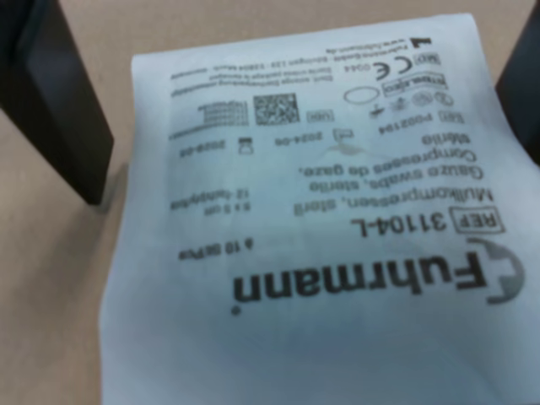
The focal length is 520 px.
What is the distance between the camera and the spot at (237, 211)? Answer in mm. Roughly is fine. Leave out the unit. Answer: 82
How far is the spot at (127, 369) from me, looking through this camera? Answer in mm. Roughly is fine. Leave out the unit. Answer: 73
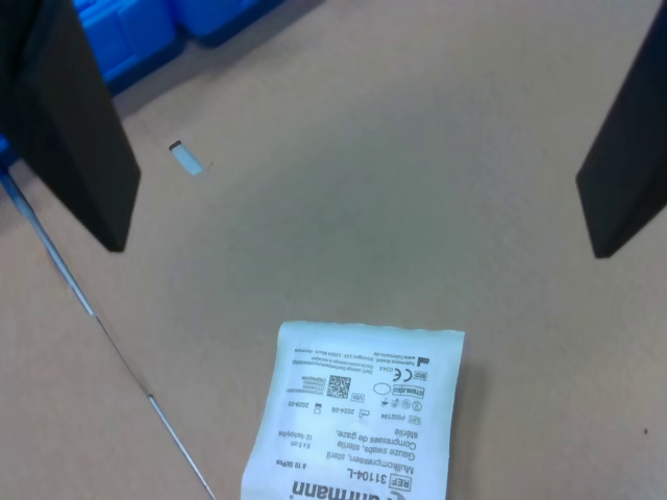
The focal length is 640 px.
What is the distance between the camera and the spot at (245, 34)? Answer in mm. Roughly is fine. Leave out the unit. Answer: 388
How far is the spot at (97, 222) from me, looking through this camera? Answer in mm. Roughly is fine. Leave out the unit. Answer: 103
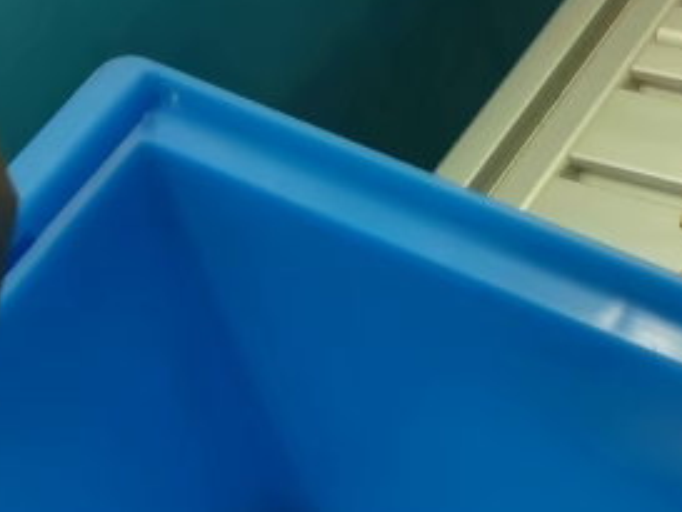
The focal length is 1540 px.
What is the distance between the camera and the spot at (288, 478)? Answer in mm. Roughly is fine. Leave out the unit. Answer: 350
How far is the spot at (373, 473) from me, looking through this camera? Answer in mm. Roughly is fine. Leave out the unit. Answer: 321
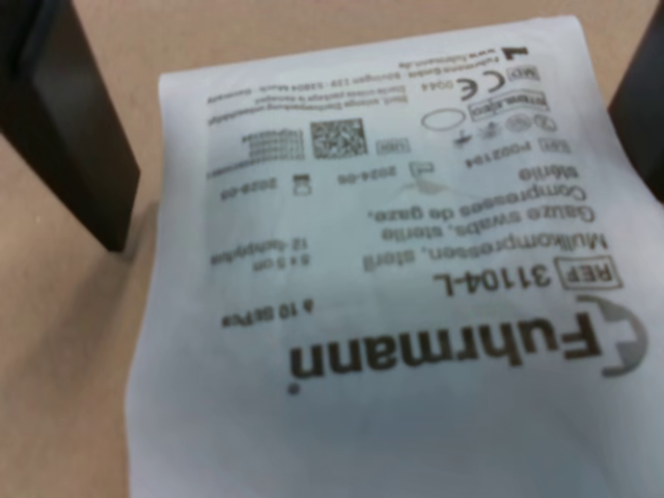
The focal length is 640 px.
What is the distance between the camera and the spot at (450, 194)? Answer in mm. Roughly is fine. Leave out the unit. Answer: 86
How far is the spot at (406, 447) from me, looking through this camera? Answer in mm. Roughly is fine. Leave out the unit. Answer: 66
